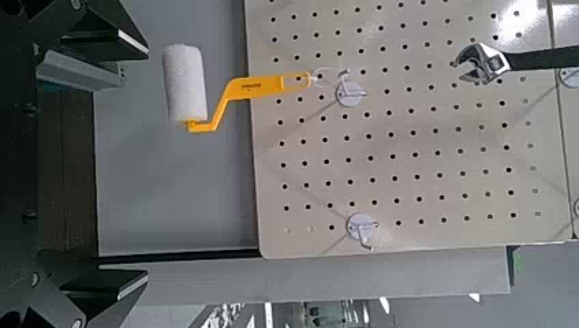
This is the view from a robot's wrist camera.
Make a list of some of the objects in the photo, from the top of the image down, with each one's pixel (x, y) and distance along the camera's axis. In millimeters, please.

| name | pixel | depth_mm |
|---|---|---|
| yellow paint roller | [183, 64] | 301 |
| white adhesive hook | [348, 93] | 390 |
| beige pegboard | [439, 160] | 379 |
| white adhesive hook | [361, 227] | 382 |

